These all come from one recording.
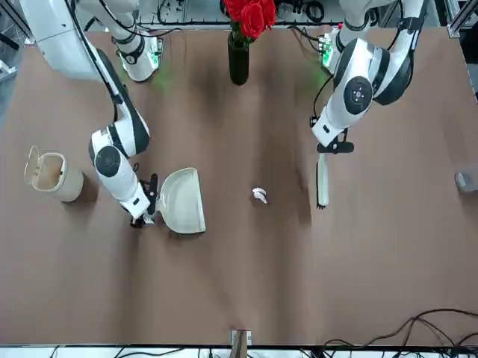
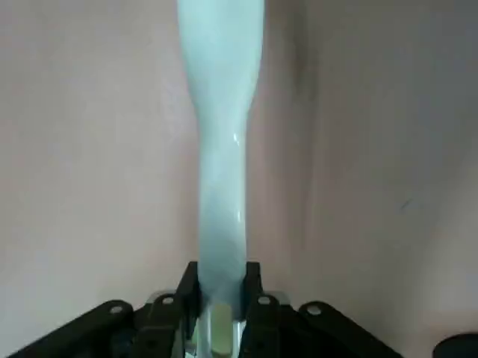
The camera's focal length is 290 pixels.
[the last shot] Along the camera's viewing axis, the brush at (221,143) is 13.0 cm out.
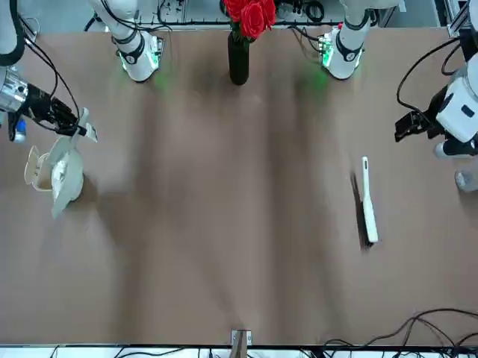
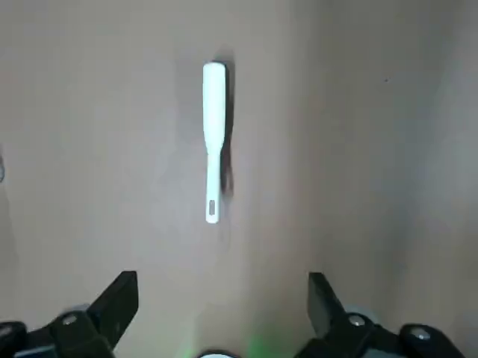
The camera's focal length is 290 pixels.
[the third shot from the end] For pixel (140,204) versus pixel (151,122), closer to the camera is pixel (151,122).
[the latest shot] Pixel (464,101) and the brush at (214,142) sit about 46.3 cm from each other.
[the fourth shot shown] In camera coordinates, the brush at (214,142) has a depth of 51.5 cm.
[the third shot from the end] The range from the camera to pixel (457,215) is 33.6 cm.
